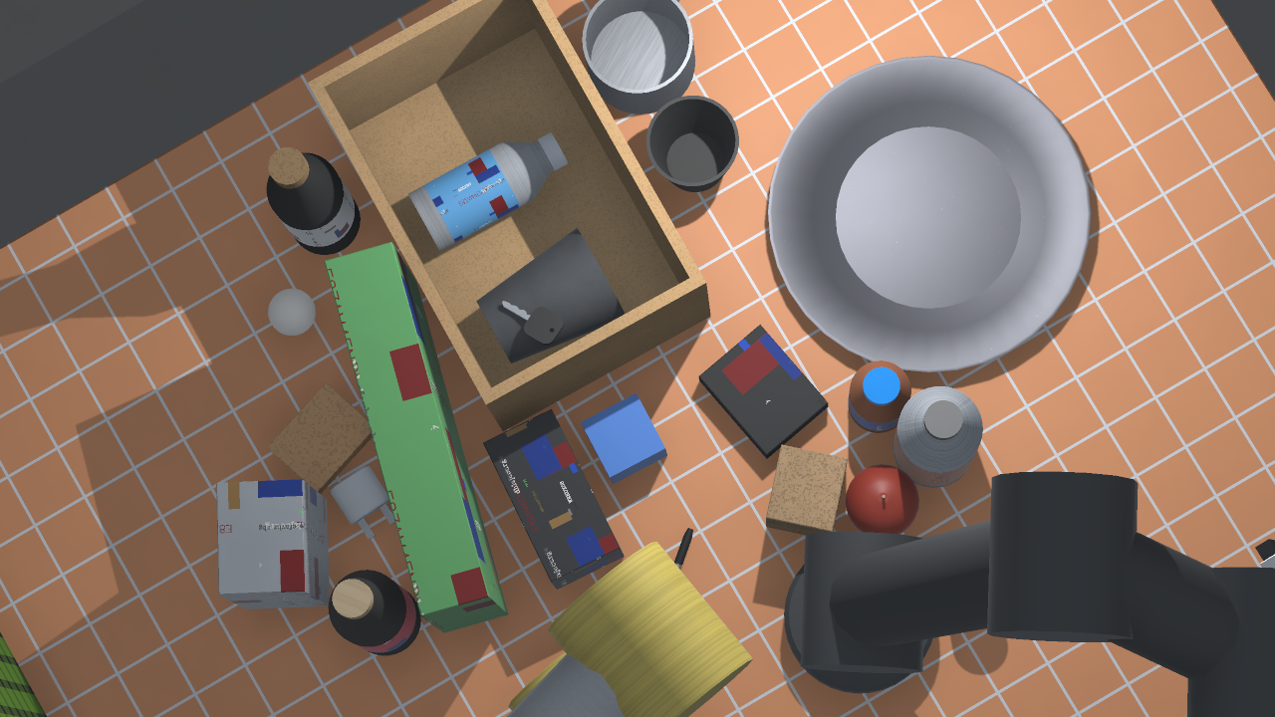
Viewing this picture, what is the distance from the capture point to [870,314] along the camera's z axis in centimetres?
293.5

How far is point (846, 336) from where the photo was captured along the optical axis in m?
2.92

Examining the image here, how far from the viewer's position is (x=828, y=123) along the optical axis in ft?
9.69

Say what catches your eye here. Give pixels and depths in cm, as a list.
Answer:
- plate (929, 213): 295.1 cm
- plug (362, 498): 292.4 cm

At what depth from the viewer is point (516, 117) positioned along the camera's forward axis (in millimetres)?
2979

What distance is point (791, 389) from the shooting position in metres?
2.91

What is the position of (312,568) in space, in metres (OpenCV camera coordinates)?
(-0.262, 0.169, 2.826)

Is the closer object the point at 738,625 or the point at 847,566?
the point at 847,566

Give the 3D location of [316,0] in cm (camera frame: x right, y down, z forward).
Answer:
(-36.1, -40.3, 394.3)

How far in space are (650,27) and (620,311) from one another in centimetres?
26.2

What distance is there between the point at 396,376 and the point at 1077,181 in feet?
1.99

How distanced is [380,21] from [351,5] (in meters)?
0.04

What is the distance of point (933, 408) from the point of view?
274.5 cm

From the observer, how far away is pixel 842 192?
2957mm

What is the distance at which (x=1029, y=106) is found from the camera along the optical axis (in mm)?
2944

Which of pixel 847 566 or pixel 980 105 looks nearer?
pixel 847 566

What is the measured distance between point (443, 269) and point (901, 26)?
441 mm
